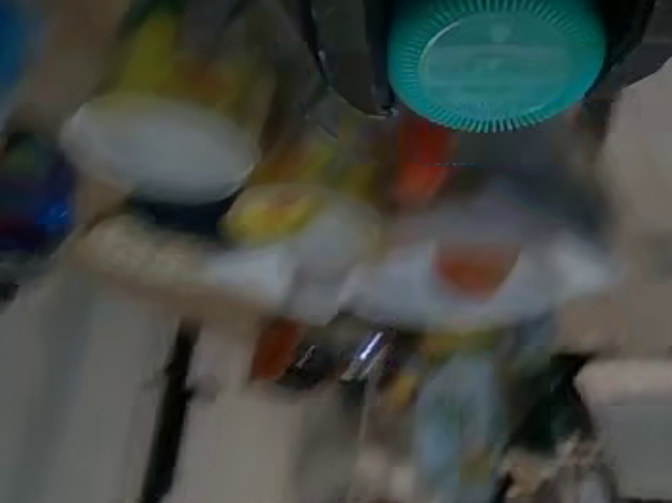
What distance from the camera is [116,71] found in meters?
0.349

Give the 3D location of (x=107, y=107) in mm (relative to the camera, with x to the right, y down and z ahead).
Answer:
(-104, -66, 349)

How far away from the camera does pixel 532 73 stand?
0.088 metres

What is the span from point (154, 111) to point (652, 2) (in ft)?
0.974

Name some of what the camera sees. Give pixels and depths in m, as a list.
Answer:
- teal cap (496, 12): 0.080 m

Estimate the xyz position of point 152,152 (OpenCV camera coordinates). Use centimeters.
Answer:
(-9.2, -5.0, 38.7)

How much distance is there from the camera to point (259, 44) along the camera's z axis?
0.373 meters

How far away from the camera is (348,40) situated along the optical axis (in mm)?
83

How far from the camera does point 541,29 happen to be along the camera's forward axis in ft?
0.268

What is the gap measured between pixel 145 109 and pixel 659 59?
0.293 m

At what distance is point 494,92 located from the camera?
92 millimetres

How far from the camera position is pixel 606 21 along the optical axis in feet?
0.286

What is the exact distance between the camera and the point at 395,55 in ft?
0.295

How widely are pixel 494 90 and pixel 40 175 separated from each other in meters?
0.491

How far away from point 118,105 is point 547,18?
296mm
